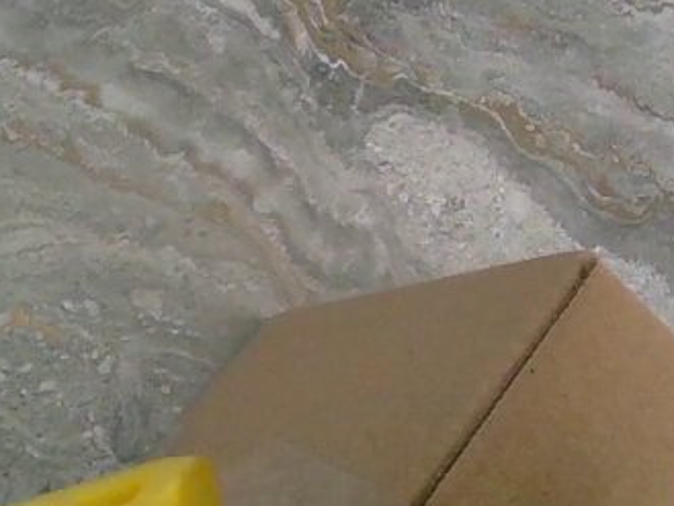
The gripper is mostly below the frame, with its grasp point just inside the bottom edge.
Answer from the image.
Input: Robot, is the box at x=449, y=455 under 1.3 inches from your finger tips?
Output: Yep.
